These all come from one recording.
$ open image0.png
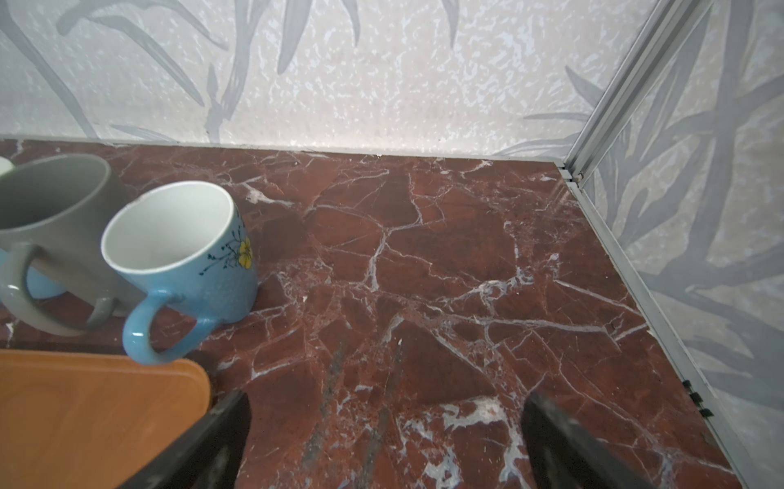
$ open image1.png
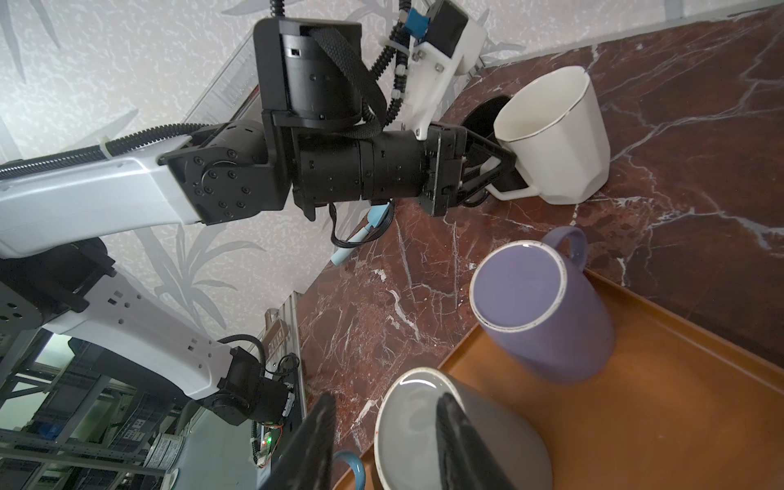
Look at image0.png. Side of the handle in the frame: left.
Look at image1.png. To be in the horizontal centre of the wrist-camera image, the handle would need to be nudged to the left.
